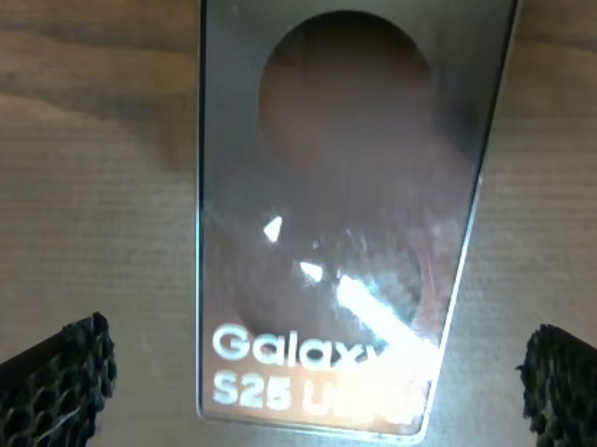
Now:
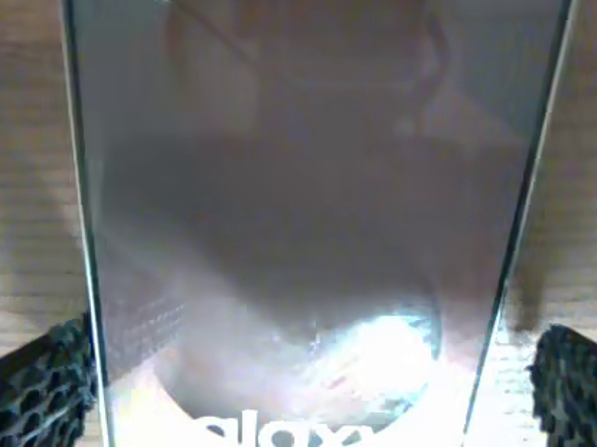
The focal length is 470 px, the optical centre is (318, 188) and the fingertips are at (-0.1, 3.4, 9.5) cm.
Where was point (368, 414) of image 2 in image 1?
[374, 344]
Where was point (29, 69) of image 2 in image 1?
[171, 110]
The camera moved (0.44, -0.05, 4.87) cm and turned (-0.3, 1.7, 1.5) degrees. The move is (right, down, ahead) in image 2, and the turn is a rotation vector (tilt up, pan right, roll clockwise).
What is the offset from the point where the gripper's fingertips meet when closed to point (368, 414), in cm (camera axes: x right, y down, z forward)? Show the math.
In image 1: (374, 344)
Lens distortion: small
With the camera's turn undone = (374, 344) rotated by (0.3, -1.7, -1.5) degrees = (364, 339)
Disparity in y = 339 − 414 = -75 px
Pixels from centre = 339 − 188 = 151 px
Depth = (focal length × move down − pixels from centre × move ahead) ÷ disparity = (470 × (-0.05) − 151 × 4.87) ÷ (-75) = (-23.5 − 735.37) ÷ (-75) = -758.87 ÷ (-75) = 10.1 cm
Right of the camera = (x − centre x) × depth ÷ focal length = (368 − 318) × 10.1 ÷ 470 = 1.1 cm
Down from the camera = (y − centre y) × depth ÷ focal length = (414 − 188) × 10.1 ÷ 470 = 4.9 cm
Offset = (right, down, depth) − fingertips = (1.1, 4.9, 10.1) − (-0.1, 3.4, 9.5) = (1.2, 1.5, 0.6) cm
Between the fingers? maybe
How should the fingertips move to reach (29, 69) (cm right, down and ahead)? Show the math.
In image 1: (171, 110)
Lens distortion: small
With the camera's turn undone = (171, 110) rotated by (0.3, -1.7, -1.5) degrees = (153, 111)
Disparity in x = 153 − 29 = 124 px
Pixels from centre = 153 − 318 = -165 px
Depth = (focal length × move right − pixels from centre × move ahead) ÷ disparity = (470 × 0.44 − (-165) × 4.87) ÷ 124 = (206.8 − (-803.55)) ÷ 124 = 1010.35 ÷ 124 = 8.1 cm
Right of the camera = (x − centre x) × depth ÷ focal length = (29 − 318) × 8.1 ÷ 470 = -5.0 cm
Down from the camera = (y − centre y) × depth ÷ focal length = (69 − 188) × 8.1 ÷ 470 = -2.1 cm
Offset = (right, down, depth) − fingertips = (-5.0, -2.1, 8.1) − (-0.1, 3.4, 9.5) = (-4.9, -5.5, -1.4) cm
Between the fingers? no
